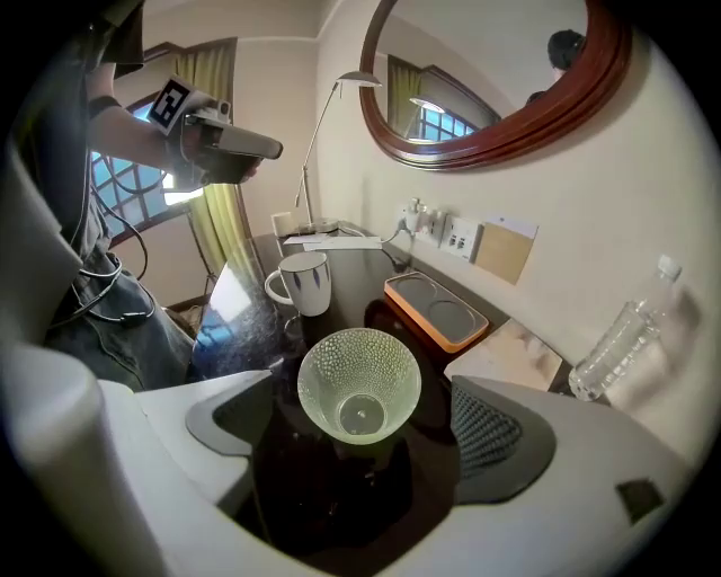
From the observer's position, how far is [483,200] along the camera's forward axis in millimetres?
272

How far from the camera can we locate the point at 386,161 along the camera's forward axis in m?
0.486

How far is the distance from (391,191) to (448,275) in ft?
1.106

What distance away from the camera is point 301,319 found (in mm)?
276

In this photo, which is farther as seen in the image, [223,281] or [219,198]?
[219,198]

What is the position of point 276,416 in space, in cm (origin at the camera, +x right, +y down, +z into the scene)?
(-9.6, 13.6, 15.0)

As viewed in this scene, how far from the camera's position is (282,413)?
0.154 m

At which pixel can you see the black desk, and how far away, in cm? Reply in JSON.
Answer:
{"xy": [242, 328], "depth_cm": 25.3}

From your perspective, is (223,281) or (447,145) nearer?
(447,145)

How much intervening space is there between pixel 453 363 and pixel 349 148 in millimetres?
919

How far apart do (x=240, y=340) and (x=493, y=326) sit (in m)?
0.429

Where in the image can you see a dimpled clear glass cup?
[358,384]

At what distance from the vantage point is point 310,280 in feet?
0.764

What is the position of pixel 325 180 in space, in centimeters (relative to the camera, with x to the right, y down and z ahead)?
(-27.4, -78.0, 104.8)

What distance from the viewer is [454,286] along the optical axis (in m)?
0.367

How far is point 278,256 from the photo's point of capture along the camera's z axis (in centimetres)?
49.5

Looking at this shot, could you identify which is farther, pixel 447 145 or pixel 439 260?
pixel 439 260

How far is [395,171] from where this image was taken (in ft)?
1.527

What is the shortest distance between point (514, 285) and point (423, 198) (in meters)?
0.308
